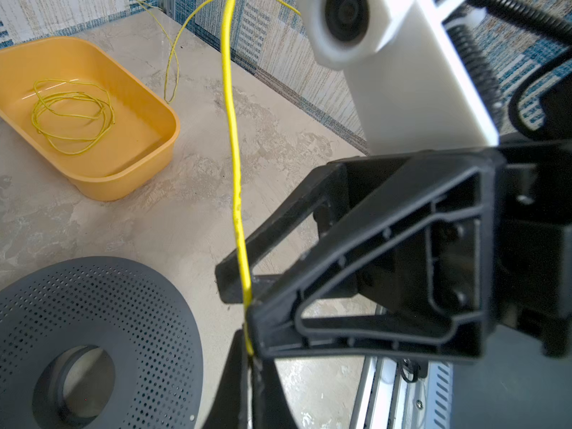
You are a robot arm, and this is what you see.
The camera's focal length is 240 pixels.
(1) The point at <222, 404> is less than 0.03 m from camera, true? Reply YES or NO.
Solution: NO
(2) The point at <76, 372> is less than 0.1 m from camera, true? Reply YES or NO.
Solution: NO
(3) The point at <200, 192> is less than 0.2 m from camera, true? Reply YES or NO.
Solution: NO
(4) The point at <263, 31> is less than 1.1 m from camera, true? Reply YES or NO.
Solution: YES
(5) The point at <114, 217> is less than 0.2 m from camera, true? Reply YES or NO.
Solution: NO
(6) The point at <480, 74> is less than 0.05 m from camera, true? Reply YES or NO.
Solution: NO
